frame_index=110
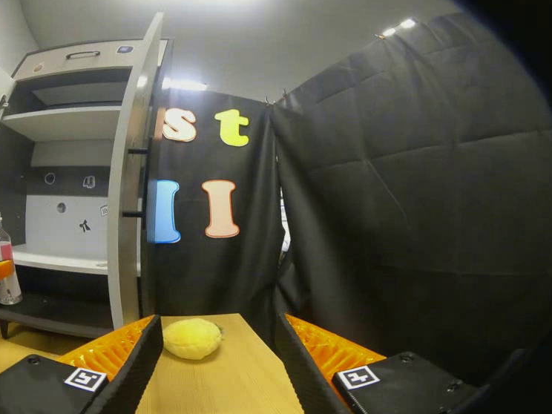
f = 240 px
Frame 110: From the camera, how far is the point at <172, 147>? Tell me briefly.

Estimated at 39.4 inches.

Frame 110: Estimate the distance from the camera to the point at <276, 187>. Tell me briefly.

Estimated at 48.8 inches.

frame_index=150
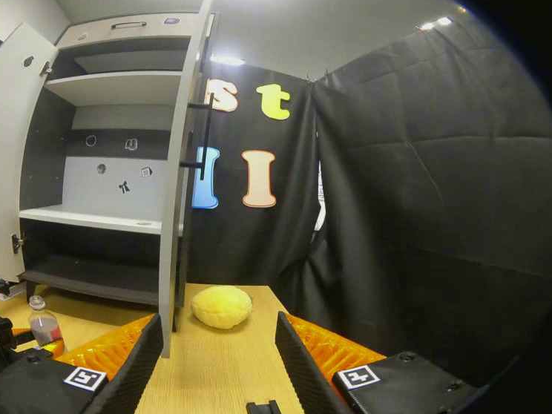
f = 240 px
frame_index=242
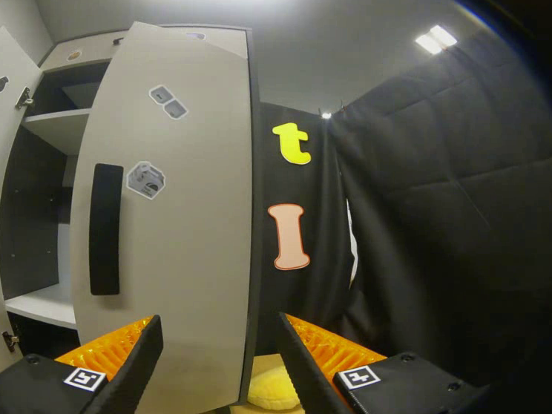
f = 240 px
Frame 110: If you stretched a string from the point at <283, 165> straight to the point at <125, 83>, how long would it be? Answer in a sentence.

They're about 34.2 inches apart.

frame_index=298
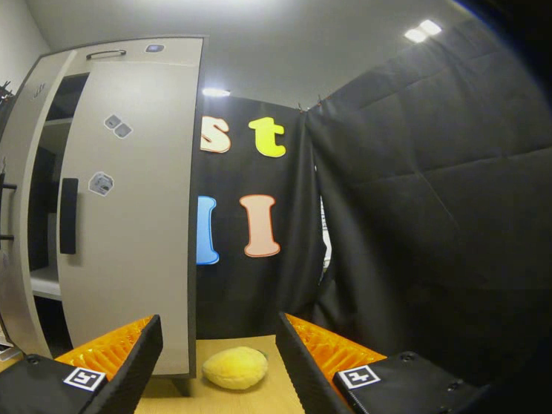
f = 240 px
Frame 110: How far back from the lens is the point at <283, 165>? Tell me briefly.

Estimated at 48.2 inches.

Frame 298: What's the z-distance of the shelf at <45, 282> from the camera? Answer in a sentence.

The shelf at <45, 282> sits about 13.3 inches away.

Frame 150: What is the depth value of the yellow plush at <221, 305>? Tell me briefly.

Depth: 23.8 inches.

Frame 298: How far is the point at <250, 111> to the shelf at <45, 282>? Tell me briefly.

48.6 inches or so.

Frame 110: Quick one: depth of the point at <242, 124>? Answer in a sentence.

It's 49.4 inches away.

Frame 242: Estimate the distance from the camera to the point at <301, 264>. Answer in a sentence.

That's 38.4 inches.

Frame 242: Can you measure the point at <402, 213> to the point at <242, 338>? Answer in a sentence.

I get 30.1 inches.

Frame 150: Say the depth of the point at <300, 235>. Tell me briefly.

Maybe 47.1 inches.

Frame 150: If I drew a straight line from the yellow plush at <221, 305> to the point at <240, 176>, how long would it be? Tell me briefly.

26.5 inches or so.

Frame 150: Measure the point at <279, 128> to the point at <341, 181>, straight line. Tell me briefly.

~17.5 inches

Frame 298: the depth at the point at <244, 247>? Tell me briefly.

Roughly 38.8 inches.

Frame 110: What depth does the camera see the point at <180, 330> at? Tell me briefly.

Somewhere near 21.7 inches.

